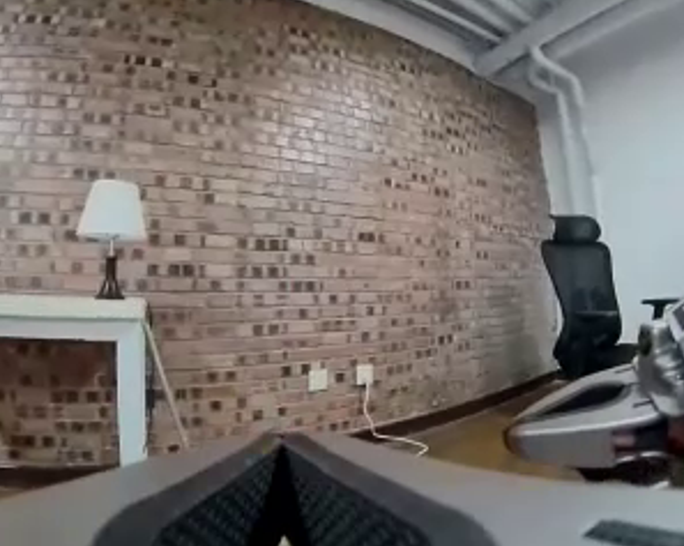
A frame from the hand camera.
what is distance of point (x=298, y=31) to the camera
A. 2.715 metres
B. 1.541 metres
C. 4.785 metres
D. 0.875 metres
B. 1.541 metres
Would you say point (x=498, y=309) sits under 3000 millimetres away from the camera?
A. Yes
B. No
A. Yes
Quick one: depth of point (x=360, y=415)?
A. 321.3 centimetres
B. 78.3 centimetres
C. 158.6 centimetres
C. 158.6 centimetres
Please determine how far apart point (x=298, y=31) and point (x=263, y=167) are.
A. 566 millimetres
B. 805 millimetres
B. 805 millimetres
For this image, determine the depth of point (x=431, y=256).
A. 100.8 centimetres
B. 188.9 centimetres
B. 188.9 centimetres
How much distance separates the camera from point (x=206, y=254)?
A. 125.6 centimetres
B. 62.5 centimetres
A. 125.6 centimetres
